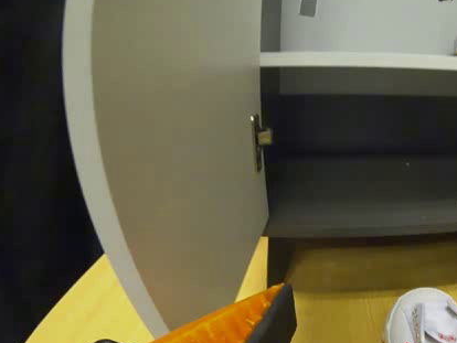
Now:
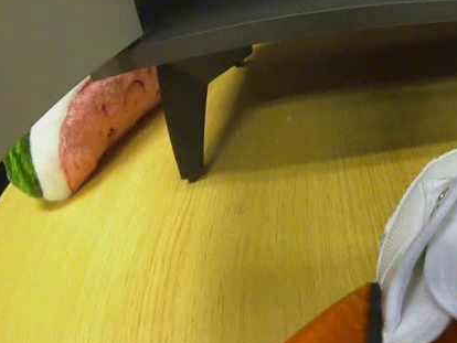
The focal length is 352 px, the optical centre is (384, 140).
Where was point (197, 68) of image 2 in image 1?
[288, 232]
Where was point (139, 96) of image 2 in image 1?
hidden
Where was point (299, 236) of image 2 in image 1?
[342, 330]
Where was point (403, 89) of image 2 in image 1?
[404, 248]
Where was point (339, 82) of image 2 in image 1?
[363, 238]
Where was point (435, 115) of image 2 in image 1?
[422, 268]
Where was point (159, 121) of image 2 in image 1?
hidden
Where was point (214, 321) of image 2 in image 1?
out of view
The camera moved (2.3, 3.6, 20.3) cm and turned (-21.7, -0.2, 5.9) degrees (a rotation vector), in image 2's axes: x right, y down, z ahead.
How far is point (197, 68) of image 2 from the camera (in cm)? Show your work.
Match in image 1: (288, 232)
Lens distortion: too large to triangulate
Depth ≈ 21.7 cm
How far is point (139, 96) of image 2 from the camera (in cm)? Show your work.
Match in image 1: hidden, so can't triangulate
Depth ≈ 29.9 cm
